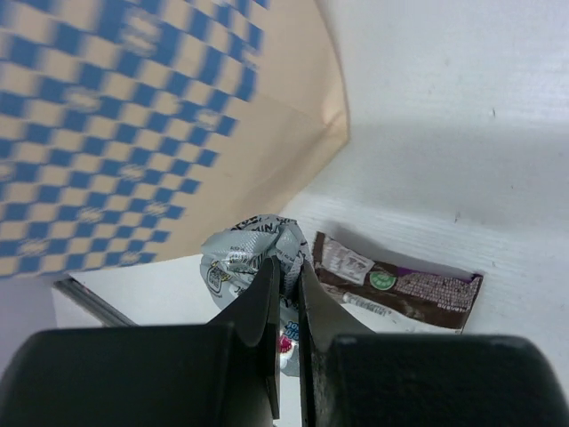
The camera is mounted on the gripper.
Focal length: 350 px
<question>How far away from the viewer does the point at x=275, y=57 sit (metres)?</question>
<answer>Approximately 0.198m.</answer>
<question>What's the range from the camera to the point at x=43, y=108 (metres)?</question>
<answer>Approximately 0.143m.</answer>
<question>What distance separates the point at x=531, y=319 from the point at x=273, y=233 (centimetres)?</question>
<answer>Approximately 16.9cm.</answer>
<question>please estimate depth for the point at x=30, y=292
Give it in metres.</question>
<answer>Approximately 0.646m.</answer>
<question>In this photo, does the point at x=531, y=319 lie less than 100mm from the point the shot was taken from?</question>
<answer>No.</answer>
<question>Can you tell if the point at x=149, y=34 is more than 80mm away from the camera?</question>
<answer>Yes.</answer>
